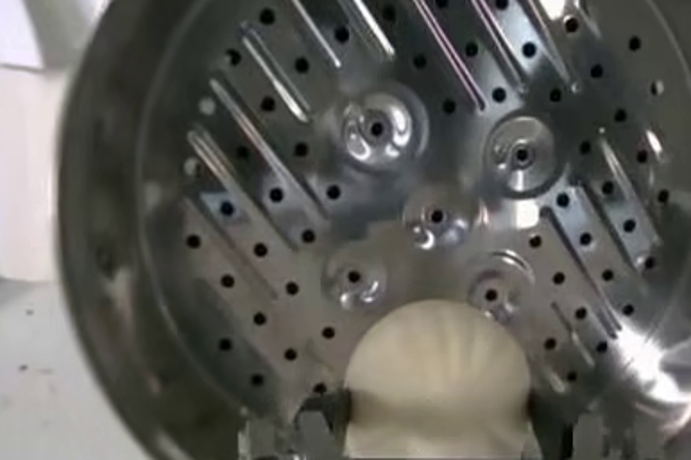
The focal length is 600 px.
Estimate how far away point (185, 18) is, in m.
0.244
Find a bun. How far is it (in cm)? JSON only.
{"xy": [435, 382], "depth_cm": 23.0}
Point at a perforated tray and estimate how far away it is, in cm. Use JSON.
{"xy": [434, 203], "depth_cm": 29.6}
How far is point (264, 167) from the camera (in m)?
0.280
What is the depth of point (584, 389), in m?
0.331
